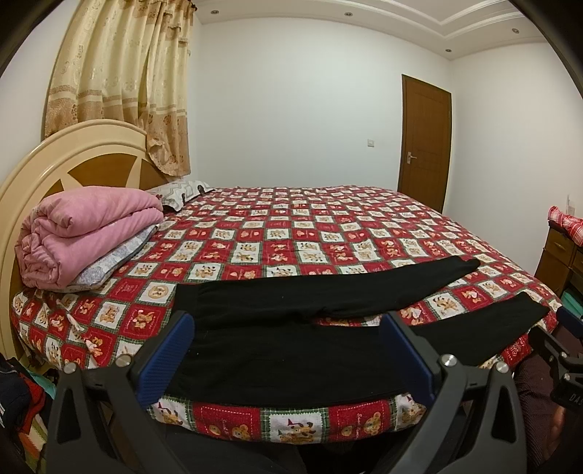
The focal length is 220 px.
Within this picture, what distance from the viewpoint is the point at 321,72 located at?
1.938 metres

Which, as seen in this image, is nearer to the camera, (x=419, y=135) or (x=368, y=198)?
(x=368, y=198)

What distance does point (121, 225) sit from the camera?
1.804ft

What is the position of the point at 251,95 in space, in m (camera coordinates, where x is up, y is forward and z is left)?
(1.708, 2.043, 0.368)

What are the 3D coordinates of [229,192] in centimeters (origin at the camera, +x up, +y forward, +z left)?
(39.0, 146.9, 38.3)

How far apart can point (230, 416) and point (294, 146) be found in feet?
8.218

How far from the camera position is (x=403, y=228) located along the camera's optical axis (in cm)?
85.5

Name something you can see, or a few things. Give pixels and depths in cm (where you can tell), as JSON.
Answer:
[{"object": "closed door", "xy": [424, 138], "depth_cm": 223.3}, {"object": "folded pink blanket", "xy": [84, 233]}, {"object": "wooden dresser", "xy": [561, 259]}, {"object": "pillow", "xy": [182, 190], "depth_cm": 113.1}, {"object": "red checkered quilt", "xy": [291, 233], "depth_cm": 77.7}, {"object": "headboard", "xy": [73, 160]}]

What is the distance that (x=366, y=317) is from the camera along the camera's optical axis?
40.4cm

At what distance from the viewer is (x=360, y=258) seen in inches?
25.15

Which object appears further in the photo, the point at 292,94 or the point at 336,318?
the point at 292,94

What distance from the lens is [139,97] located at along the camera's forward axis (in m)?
0.962

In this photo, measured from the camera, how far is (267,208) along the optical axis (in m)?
1.070

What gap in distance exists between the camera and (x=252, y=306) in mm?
407

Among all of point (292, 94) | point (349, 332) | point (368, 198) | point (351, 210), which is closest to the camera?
point (349, 332)

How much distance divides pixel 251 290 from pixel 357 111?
2556mm

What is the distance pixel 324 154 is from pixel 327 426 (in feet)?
8.355

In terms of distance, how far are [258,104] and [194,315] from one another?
244.0 cm
